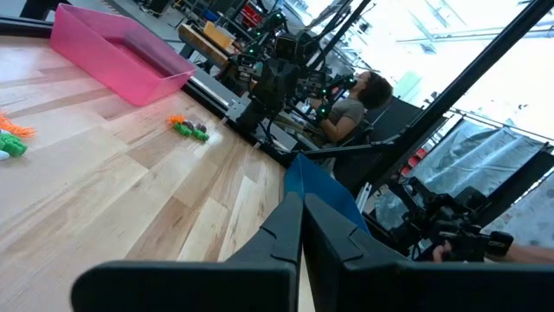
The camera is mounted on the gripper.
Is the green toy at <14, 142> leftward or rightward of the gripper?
Confirmed: left.
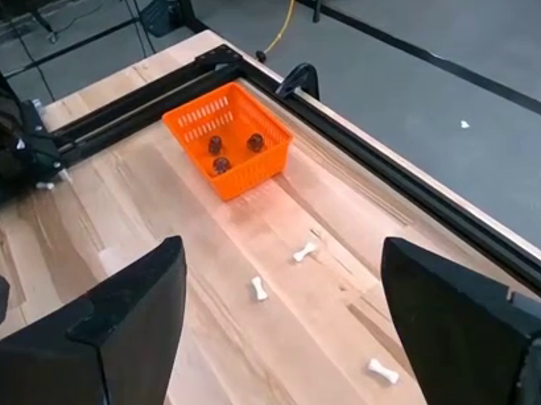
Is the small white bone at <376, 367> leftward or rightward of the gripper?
Confirmed: right.
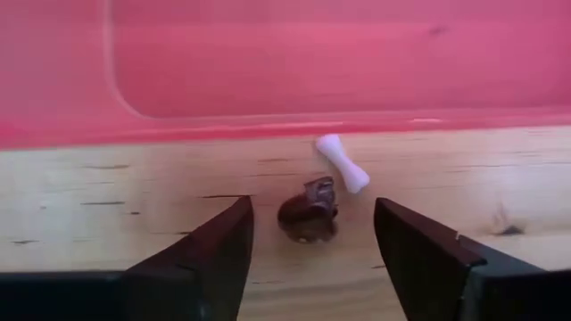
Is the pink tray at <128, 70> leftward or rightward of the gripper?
Confirmed: left.
